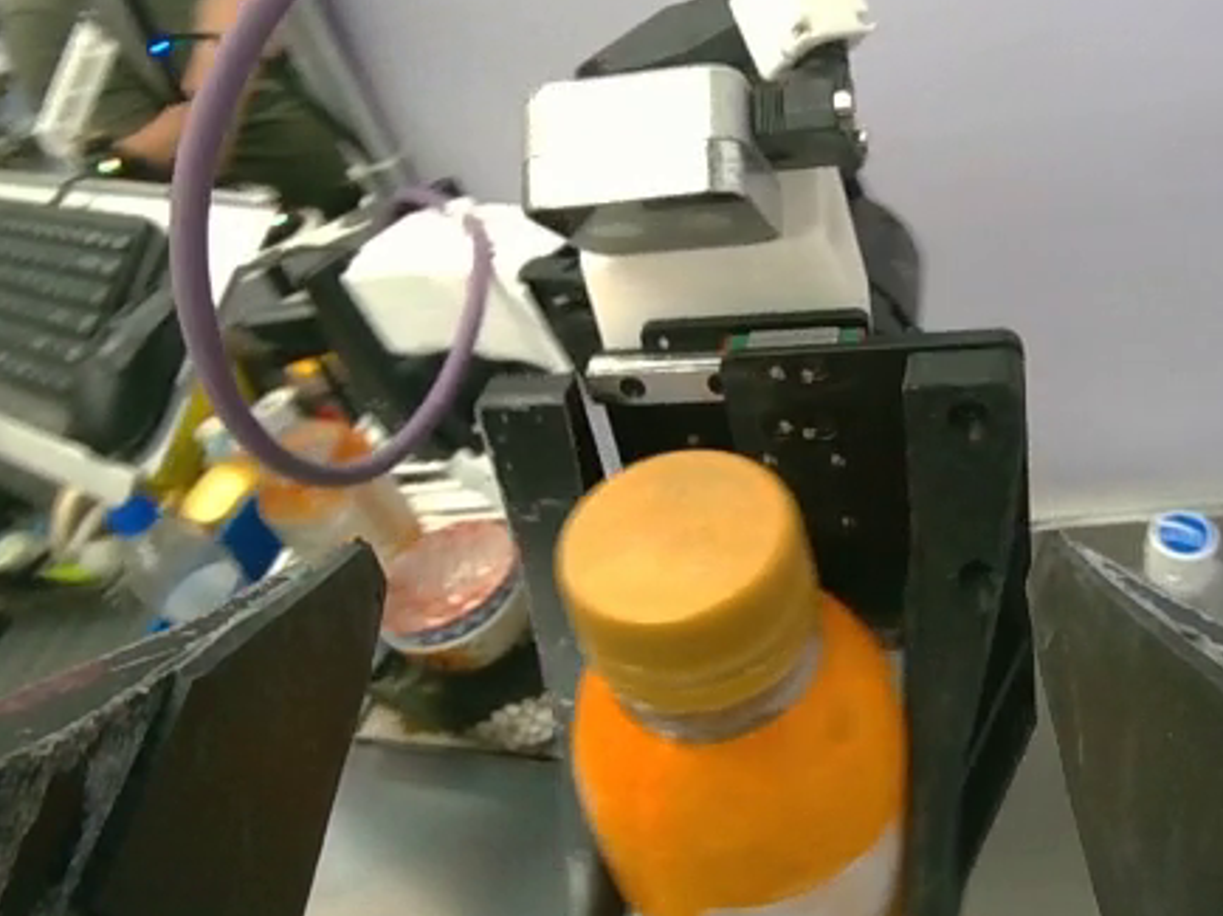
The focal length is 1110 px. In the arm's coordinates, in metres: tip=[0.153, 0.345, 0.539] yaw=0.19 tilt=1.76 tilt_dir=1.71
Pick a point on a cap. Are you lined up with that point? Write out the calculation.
Cap: at (686, 562)
Going straight down, the gripper lands at: (807, 820)
Error right in the image ≈ -0.009 m
Error up in the image ≈ 0.018 m
Image right, in the arm's axes = (cos(yaw), sin(yaw)) = (cos(0.19), sin(0.19)) = (0.982, 0.189)
Image up, in the arm's axes = (-sin(yaw), cos(yaw)) = (-0.189, 0.982)
Move = error right * image right + error up * image up = -0.009 * (0.982, 0.189) + 0.018 * (-0.189, 0.982) = (-0.012, 0.016) m
Target = tip + move = (0.153, 0.345) + (-0.012, 0.016) = (0.141, 0.361) m
Distance to move = sqrt((-0.012)^2 + 0.016^2) = 0.02000 m
Lined up (within 0.02 m)? 0.02000 >= 0.02, so no
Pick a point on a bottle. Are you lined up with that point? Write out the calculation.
Bottle: at (742, 731)
Going straight down, the gripper lands at: (807, 820)
Error right in the image ≈ -0.008 m
Error up in the image ≈ 0.008 m
Image right, in the arm's axes = (cos(yaw), sin(yaw)) = (cos(0.19), sin(0.19)) = (0.982, 0.189)
Image up, in the arm's axes = (-sin(yaw), cos(yaw)) = (-0.189, 0.982)
Move = error right * image right + error up * image up = -0.008 * (0.982, 0.189) + 0.008 * (-0.189, 0.982) = (-0.009, 0.006) m
Target = tip + move = (0.153, 0.345) + (-0.009, 0.006) = (0.144, 0.351) m
Distance to move = sqrt((-0.009)^2 + 0.006^2) = 0.011 m
Lined up (within 0.02 m)? 0.011 < 0.02, so yes
